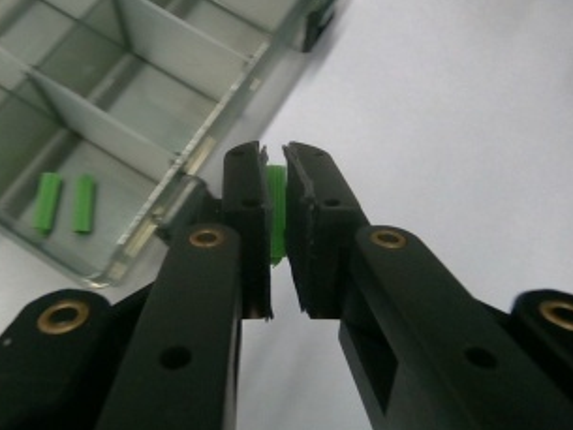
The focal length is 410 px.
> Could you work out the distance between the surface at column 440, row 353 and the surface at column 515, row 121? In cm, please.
~20.0cm.
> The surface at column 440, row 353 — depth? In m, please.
~0.056m.
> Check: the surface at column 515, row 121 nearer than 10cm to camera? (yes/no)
No.
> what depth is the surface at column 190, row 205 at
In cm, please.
~14.6cm.
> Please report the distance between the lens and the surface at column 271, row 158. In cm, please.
~18.7cm.
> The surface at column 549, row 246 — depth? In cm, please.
~20.1cm.
